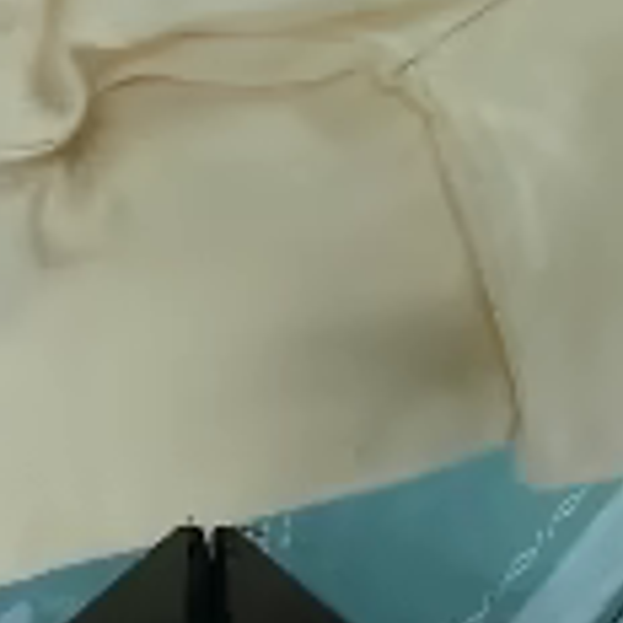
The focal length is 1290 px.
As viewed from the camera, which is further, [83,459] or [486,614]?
[486,614]

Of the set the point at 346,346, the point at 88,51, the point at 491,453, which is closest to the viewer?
the point at 88,51

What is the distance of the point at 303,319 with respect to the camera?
337 millimetres

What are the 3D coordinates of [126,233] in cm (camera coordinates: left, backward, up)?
(4.2, -29.3, 1.8)

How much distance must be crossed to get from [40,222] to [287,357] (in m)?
0.085

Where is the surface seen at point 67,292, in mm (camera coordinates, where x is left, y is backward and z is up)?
(54, -284, 4)

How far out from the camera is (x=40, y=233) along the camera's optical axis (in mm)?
277

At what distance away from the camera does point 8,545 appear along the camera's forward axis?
0.926ft

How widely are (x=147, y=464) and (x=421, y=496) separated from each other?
0.408 feet

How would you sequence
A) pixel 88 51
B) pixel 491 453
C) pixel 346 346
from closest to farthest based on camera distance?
pixel 88 51 → pixel 346 346 → pixel 491 453

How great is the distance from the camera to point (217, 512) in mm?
330

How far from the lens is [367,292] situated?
348 millimetres

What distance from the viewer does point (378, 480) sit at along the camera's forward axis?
0.372 metres

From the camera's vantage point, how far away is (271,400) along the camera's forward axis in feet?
1.101

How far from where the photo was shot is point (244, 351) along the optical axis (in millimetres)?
326

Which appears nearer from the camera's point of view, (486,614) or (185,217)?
(185,217)

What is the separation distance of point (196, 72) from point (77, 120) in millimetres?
36

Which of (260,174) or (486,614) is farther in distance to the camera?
(486,614)

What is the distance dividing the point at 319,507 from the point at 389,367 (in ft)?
0.149

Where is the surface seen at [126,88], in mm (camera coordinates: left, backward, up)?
(41, -289, 50)

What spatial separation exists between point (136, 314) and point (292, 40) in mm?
77

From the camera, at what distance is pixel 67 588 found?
29.8cm

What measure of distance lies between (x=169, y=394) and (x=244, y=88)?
2.99 inches
